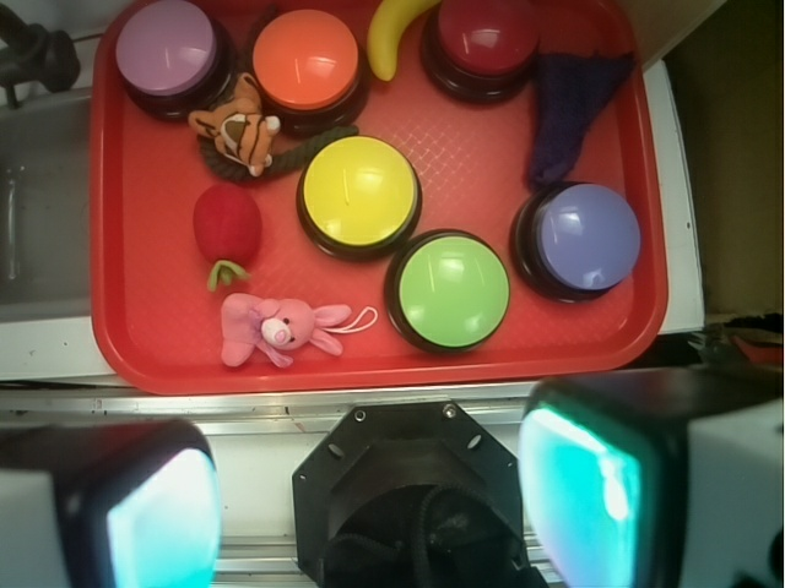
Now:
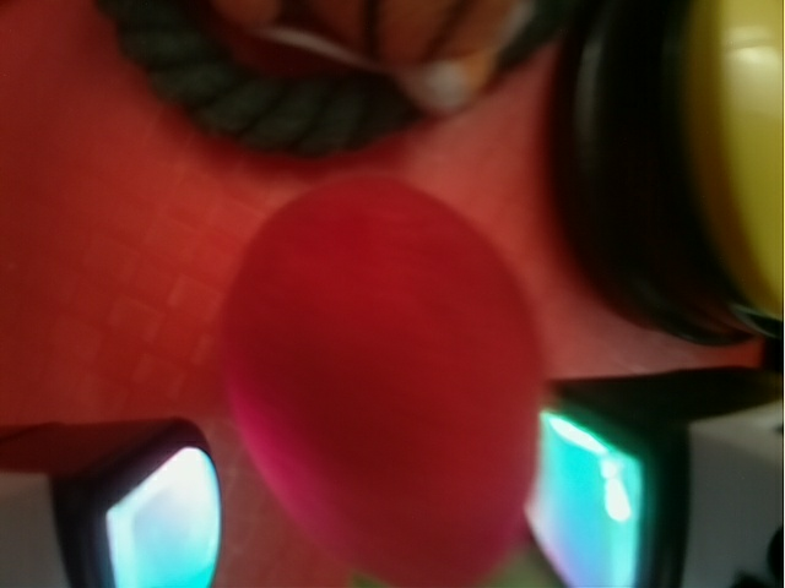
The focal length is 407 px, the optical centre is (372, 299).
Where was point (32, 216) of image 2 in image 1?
[171, 181]
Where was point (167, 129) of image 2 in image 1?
[207, 170]
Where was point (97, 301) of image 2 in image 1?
[178, 204]
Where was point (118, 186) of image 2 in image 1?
[193, 180]
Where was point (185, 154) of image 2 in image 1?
[210, 177]
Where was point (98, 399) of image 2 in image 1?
[169, 228]
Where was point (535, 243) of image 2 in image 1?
[291, 218]
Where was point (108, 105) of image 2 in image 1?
[196, 162]
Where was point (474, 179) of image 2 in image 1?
[277, 198]
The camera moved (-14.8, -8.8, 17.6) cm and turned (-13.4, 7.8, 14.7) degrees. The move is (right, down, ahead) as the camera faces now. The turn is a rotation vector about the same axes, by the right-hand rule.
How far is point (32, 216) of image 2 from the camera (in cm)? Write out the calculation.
Same point in image 1: (171, 181)
Lens distortion: too large to triangulate
Estimated depth ≈ 6.5 cm
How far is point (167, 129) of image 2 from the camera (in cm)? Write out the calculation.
Same point in image 1: (207, 170)
Lens distortion: small
Corrected for the turn = (207, 170) rotated by (13.4, -7.8, -14.7) degrees = (70, 105)
Parallax in x = 70 - 167 = -97 px
Pixels from centre = 70 - 372 = -302 px
Depth = (focal length · move right - pixels from centre · move ahead) / parallax = (407 · (-14.8) - (-302) · 17.6) / (-97) = (-6023.6 - (-5315.2)) / (-97) = -708.4 / (-97) = 7.3 cm
